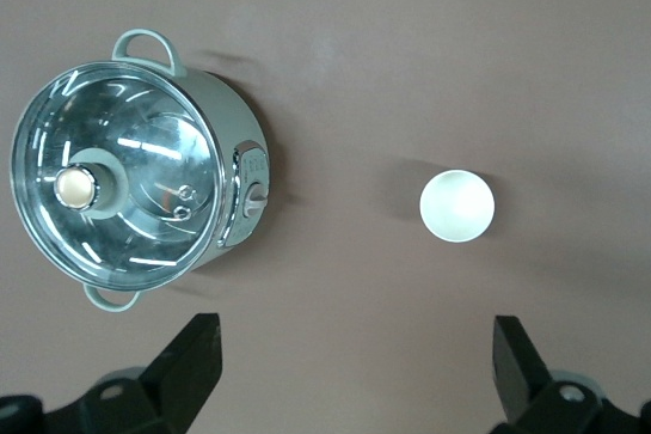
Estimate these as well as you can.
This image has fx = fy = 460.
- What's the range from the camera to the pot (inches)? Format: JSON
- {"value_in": 20.7}
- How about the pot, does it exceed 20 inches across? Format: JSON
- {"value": false}
